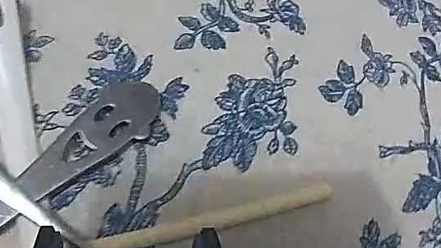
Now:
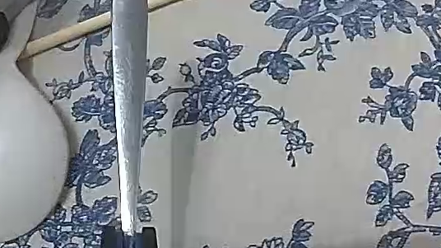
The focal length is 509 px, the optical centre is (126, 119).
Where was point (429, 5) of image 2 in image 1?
out of view
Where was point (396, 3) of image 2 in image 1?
out of view
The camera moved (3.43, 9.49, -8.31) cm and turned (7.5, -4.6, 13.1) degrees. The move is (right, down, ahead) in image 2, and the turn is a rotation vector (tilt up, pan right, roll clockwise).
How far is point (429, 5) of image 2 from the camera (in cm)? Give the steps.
Same point in image 1: out of view, so can't triangulate
Estimated depth ≈ 19.9 cm
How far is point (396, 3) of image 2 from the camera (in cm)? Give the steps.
Same point in image 1: out of view, so can't triangulate
Estimated depth ≈ 20.2 cm
